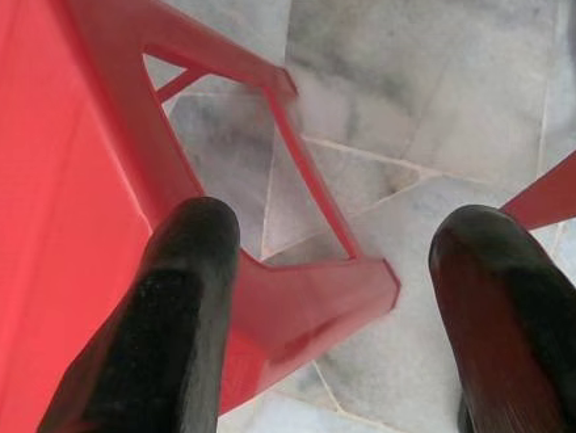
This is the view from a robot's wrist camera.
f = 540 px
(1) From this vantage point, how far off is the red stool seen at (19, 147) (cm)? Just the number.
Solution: 23.6
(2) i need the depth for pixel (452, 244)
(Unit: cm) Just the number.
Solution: 9.3
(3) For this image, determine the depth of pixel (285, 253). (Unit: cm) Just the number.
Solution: 66.5
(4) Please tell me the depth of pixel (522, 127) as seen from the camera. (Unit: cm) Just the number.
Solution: 59.7
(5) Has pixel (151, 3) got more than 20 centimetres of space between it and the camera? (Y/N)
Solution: Y
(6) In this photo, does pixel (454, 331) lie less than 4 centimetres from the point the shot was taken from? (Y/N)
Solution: N
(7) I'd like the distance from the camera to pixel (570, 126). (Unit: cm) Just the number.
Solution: 58.6
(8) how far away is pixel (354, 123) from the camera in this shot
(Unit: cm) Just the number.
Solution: 64.4
